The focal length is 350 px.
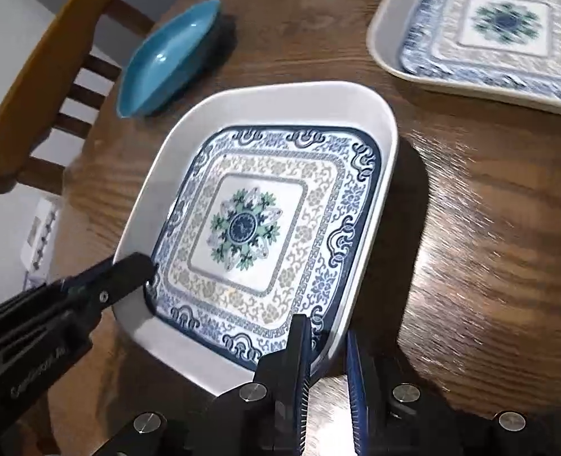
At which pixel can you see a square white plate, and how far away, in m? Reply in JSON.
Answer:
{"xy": [245, 224], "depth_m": 0.174}

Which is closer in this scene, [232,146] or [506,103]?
[506,103]

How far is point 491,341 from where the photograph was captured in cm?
11.1

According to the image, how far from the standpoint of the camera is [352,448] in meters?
0.12

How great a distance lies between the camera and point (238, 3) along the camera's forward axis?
0.32 metres

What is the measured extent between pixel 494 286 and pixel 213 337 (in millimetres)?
128

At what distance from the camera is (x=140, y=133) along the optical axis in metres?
0.31

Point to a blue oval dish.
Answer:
(172,60)

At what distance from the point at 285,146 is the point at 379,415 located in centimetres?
14.1

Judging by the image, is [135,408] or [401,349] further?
[135,408]

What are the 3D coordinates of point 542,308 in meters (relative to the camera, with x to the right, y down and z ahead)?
(0.100, 0.031, 0.104)

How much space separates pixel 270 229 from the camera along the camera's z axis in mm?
165

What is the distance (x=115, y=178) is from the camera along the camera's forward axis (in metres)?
0.30

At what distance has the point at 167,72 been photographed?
320mm

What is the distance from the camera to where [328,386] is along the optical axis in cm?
14.1

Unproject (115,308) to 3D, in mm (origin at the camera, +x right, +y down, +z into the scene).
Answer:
(-95, 44, 180)

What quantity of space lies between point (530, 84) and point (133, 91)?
351mm

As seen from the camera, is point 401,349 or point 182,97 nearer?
point 401,349

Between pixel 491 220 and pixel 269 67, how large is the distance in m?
0.19
